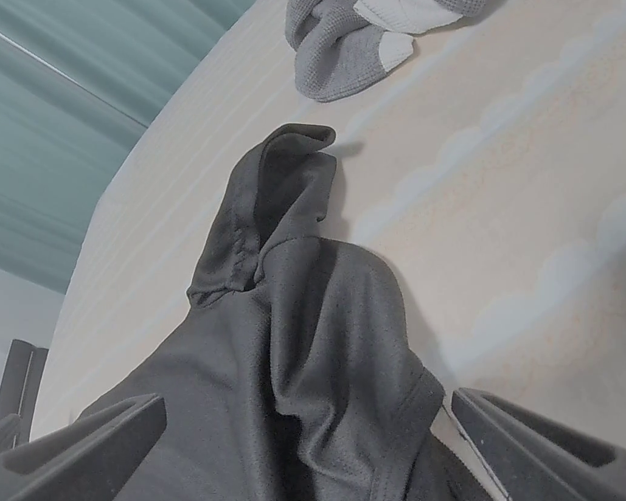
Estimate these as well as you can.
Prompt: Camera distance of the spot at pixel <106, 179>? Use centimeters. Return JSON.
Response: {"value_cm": 146.0}

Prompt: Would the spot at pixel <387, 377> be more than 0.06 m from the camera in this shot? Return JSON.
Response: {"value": true}

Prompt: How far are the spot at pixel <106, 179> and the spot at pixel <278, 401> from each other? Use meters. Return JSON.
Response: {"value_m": 1.777}

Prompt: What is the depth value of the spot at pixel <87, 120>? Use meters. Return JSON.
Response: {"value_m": 1.209}

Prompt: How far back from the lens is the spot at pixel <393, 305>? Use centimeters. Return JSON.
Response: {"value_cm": 12.1}

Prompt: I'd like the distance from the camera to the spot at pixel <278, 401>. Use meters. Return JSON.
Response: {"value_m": 0.125}

